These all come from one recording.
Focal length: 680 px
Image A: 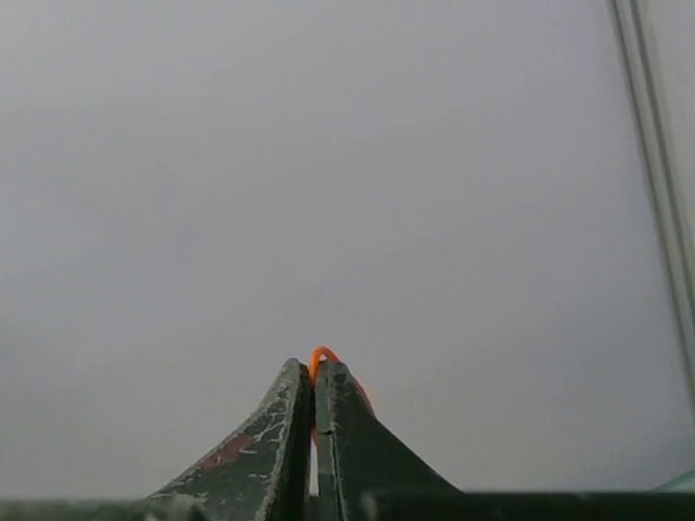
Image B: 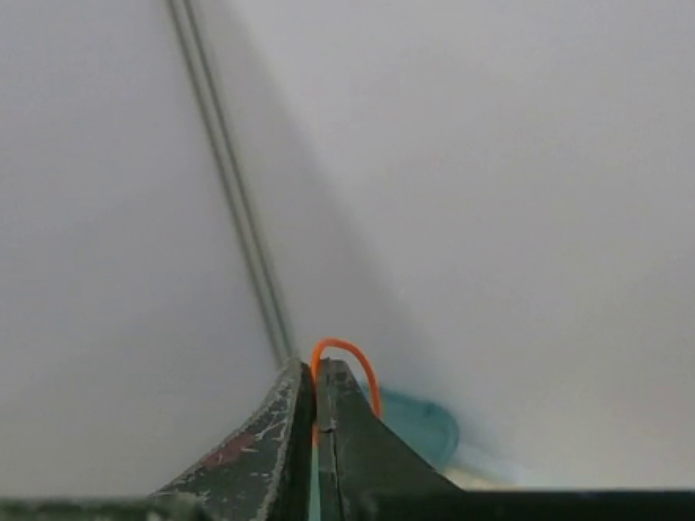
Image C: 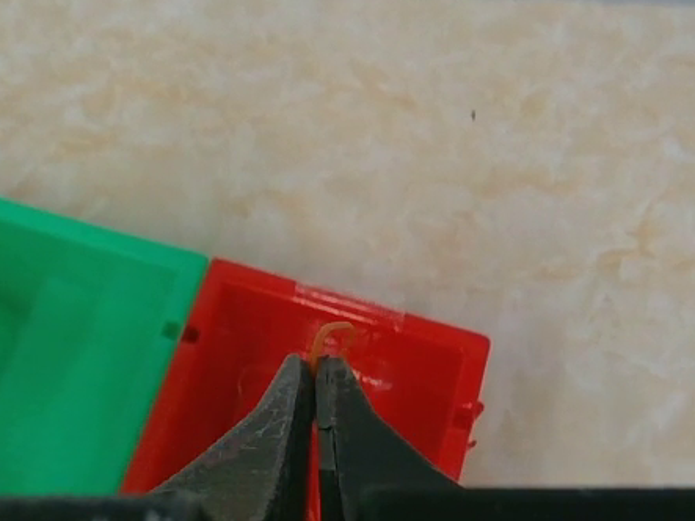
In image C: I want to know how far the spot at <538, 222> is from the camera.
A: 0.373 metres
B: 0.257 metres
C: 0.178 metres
A
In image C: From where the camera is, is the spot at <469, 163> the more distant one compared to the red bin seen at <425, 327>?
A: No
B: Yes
B
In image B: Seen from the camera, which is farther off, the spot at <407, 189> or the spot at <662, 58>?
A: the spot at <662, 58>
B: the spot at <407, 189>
B
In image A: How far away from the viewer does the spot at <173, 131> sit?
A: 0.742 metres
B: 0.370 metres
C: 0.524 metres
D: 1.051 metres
A
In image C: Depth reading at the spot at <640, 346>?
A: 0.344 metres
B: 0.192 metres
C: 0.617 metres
A
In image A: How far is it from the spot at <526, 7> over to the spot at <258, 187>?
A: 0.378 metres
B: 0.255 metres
A
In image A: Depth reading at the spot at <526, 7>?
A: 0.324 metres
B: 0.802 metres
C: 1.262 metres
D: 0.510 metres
B
